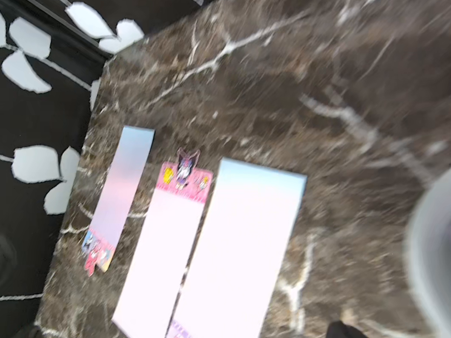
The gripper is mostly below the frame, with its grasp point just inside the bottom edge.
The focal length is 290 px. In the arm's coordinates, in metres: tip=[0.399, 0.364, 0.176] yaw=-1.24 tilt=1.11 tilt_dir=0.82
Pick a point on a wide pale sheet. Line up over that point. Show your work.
Wide pale sheet: pixel (236, 256)
Going straight down, the gripper lands at: (346, 331)
Gap right in the picture ≈ -0.084 m
Gap up in the picture ≈ 0.057 m
Picture right, in the arm's axes = (cos(yaw), sin(yaw)) = (cos(-1.24), sin(-1.24)) = (0.325, -0.946)
Picture up, in the arm's axes = (-sin(yaw), cos(yaw)) = (0.946, 0.325)
Move = gap right × picture right + gap up × picture up = -0.084 × (0.325, -0.946) + 0.057 × (0.946, 0.325) = (0.027, 0.098) m
Target = tip + move = (0.399, 0.364) + (0.027, 0.098) = (0.426, 0.462) m
Length of the move = √(0.027² + 0.098²) = 0.102 m
Lined up to begin with (within 0.02 m)? 0.102 ≥ 0.02, so no
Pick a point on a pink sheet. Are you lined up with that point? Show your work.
Pink sheet: pixel (161, 259)
Going straight down, the gripper lands at: (346, 331)
Gap right in the picture ≈ -0.191 m
Gap up in the picture ≈ 0.067 m
Picture right, in the arm's axes = (cos(yaw), sin(yaw)) = (cos(-1.24), sin(-1.24)) = (0.325, -0.946)
Picture up, in the arm's axes = (-sin(yaw), cos(yaw)) = (0.946, 0.325)
Move = gap right × picture right + gap up × picture up = -0.191 × (0.325, -0.946) + 0.067 × (0.946, 0.325) = (0.001, 0.202) m
Target = tip + move = (0.399, 0.364) + (0.001, 0.202) = (0.400, 0.566) m
Length of the move = √(0.001² + 0.202²) = 0.202 m
Lined up (within 0.02 m)? 0.202 ≥ 0.02, so no
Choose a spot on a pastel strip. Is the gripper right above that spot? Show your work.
Pastel strip: pixel (122, 184)
Going straight down, the gripper lands at: (346, 331)
Gap right in the picture ≈ -0.286 m
Gap up in the picture ≈ 0.185 m
Picture right, in the arm's axes = (cos(yaw), sin(yaw)) = (cos(-1.24), sin(-1.24)) = (0.325, -0.946)
Picture up, in the arm's axes = (-sin(yaw), cos(yaw)) = (0.946, 0.325)
Move = gap right × picture right + gap up × picture up = -0.286 × (0.325, -0.946) + 0.185 × (0.946, 0.325) = (0.082, 0.331) m
Target = tip + move = (0.399, 0.364) + (0.082, 0.331) = (0.481, 0.695) m
Length of the move = √(0.082² + 0.331²) = 0.341 m
Lined up (within 0.02 m)? 0.341 ≥ 0.02, so no
